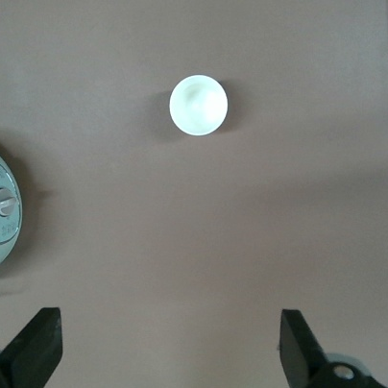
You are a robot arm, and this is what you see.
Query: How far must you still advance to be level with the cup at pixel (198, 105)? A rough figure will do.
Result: About 37 centimeters
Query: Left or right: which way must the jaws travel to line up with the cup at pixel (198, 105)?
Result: Right
